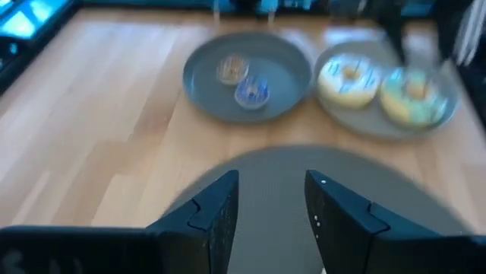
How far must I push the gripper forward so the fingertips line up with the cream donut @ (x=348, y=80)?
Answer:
about 259 mm
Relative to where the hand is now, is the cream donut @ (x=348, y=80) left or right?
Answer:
right
